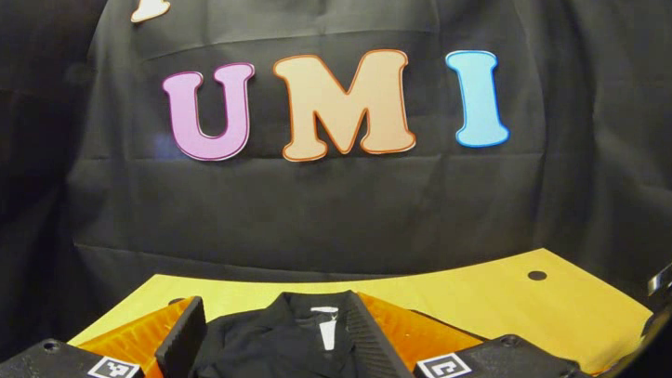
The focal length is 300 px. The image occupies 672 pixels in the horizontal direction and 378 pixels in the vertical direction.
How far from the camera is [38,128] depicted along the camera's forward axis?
1.541ft

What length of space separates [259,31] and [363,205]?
0.584 m

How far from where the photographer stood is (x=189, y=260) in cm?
76.9

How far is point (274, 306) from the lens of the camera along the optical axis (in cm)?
52.0

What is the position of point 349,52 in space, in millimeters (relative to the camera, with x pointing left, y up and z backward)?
(-45, 373, -645)

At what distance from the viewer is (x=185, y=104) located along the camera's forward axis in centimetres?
69.4

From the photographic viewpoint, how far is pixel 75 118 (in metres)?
0.630

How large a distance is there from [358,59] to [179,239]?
2.431ft

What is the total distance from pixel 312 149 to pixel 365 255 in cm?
34.0

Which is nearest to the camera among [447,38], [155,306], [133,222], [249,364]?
[249,364]

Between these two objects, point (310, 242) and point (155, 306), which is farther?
point (310, 242)

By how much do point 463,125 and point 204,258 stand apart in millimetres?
815

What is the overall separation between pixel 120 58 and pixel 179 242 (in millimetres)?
710

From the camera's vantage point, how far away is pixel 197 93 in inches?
27.03

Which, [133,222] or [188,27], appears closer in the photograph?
[188,27]

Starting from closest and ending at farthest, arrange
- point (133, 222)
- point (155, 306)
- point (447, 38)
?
point (155, 306) < point (447, 38) < point (133, 222)

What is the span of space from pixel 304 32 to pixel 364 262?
69.6 centimetres

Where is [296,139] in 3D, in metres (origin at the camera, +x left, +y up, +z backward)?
(0.093, 0.135, -0.698)

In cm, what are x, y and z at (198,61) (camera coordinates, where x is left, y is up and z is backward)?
(36.8, 39.7, -67.0)

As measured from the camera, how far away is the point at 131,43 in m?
0.655

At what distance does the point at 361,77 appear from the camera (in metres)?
0.656

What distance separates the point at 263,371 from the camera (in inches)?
13.07
